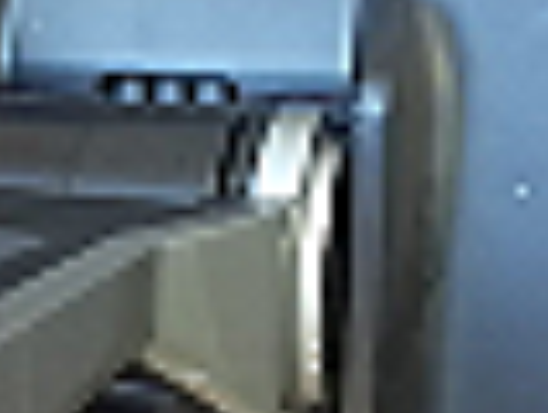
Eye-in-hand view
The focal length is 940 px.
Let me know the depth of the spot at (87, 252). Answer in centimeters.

22.4 centimeters

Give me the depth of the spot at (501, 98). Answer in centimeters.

38.0 centimeters

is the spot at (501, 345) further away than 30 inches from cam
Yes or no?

no

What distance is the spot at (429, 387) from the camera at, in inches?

15.1 inches

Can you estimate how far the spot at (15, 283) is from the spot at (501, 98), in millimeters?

242 millimeters

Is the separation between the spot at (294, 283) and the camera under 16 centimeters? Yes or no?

no

